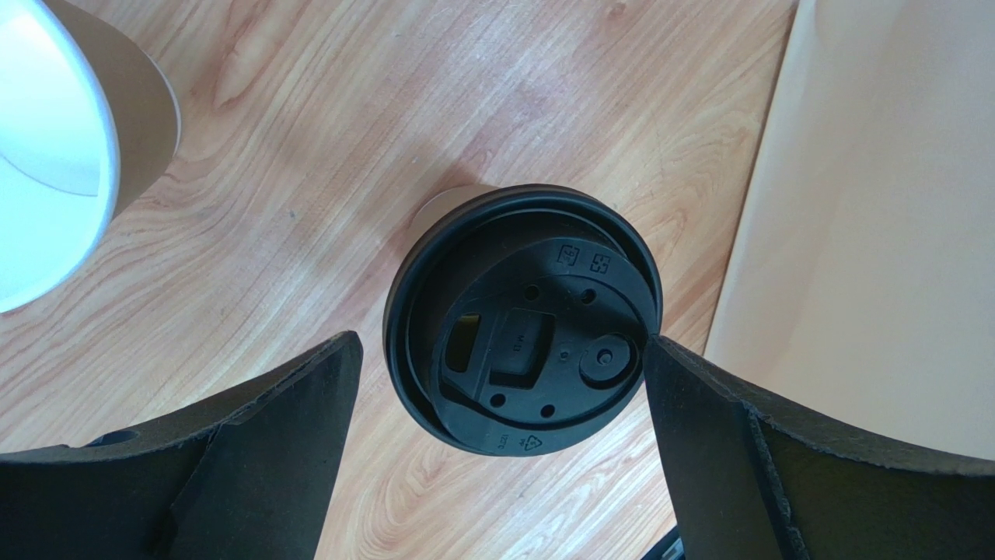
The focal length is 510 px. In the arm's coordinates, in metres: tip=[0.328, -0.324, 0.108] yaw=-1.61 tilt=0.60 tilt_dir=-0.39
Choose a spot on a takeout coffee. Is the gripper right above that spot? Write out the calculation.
Takeout coffee: pixel (523, 332)
Spot straight below the gripper: (502, 349)
Offset right in the picture ≈ 0.003 m
Offset up in the picture ≈ 0.010 m
Picture right, in the arm's axes = (cos(yaw), sin(yaw)) = (cos(-1.61), sin(-1.61)) = (-0.039, -0.999)
Picture up, in the arm's axes = (-sin(yaw), cos(yaw)) = (0.999, -0.039)
Move = offset right × picture right + offset up × picture up = 0.003 × (-0.039, -0.999) + 0.010 × (0.999, -0.039) = (0.010, -0.003) m
New position = tip + move = (0.328, -0.324) + (0.010, -0.003) = (0.338, -0.327) m
Length of the move = √(0.010² + (-0.003)²) = 0.010 m
Lined up (within 0.02 m)? 0.010 < 0.02, so yes
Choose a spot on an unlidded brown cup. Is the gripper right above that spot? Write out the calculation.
Unlidded brown cup: pixel (58, 141)
Spot straight below the gripper: (502, 349)
Offset right in the picture ≈ -0.146 m
Offset up in the picture ≈ 0.056 m
Picture right, in the arm's axes = (cos(yaw), sin(yaw)) = (cos(-1.61), sin(-1.61)) = (-0.039, -0.999)
Picture up, in the arm's axes = (-sin(yaw), cos(yaw)) = (0.999, -0.039)
Move = offset right × picture right + offset up × picture up = -0.146 × (-0.039, -0.999) + 0.056 × (0.999, -0.039) = (0.062, 0.144) m
New position = tip + move = (0.328, -0.324) + (0.062, 0.144) = (0.390, -0.180) m
Length of the move = √(0.062² + 0.144²) = 0.157 m
Lined up (within 0.02 m)? 0.157 ≥ 0.02, so no
